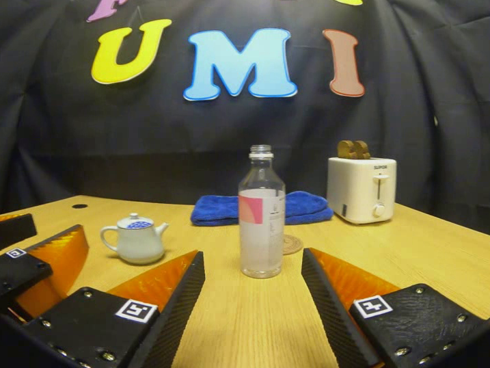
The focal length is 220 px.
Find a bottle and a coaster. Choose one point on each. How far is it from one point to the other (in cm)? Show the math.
Bottle: at (262, 186), depth ≈ 25.3 cm
Coaster: at (292, 242), depth ≈ 37.6 cm
Gap across the image ≈ 15.3 cm
Depth gap = 37.6 - 25.3 = 12.3 cm
Total distance = √(gap across the image² + depth gap²) = √(15.3² + 12.3²) = 19.6 cm
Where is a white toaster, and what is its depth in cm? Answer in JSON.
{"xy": [361, 179], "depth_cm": 43.2}
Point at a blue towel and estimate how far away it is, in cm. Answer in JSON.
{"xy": [216, 210], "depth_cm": 51.6}
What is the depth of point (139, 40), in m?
0.645
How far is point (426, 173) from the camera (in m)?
0.685
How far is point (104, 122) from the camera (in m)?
0.646
